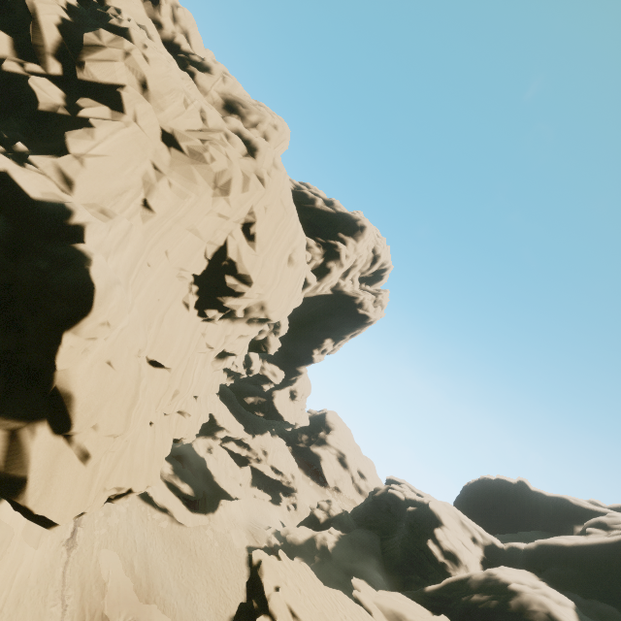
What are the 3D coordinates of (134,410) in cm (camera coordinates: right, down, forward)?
(-555, 317, 979)

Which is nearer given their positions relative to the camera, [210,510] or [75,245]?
[75,245]

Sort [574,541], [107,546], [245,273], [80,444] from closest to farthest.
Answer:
[80,444]
[245,273]
[107,546]
[574,541]

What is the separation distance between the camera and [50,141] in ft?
37.6

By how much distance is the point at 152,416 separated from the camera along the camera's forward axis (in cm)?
1405

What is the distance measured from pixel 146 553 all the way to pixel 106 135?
1375 inches

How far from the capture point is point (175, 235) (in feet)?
48.7

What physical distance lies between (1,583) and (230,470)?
79.7 feet

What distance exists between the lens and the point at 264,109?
1256 inches

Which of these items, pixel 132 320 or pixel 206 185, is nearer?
pixel 132 320

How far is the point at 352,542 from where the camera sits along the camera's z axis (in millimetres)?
40312

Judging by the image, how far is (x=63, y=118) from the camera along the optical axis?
1234 cm

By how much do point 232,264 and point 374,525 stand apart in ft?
152

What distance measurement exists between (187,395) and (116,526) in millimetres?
22023

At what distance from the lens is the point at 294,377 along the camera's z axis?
2299 inches

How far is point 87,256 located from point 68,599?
2957 centimetres

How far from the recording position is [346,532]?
4403 centimetres

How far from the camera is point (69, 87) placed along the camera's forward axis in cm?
1418

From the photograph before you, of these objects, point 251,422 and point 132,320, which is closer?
point 132,320

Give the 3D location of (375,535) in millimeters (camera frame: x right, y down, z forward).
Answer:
(9103, 31221, 43156)

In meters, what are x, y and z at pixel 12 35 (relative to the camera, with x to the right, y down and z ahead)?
(-12.97, -11.96, 13.50)

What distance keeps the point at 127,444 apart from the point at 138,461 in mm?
1439

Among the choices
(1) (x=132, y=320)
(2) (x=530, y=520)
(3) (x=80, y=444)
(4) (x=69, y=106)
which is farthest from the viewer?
(2) (x=530, y=520)
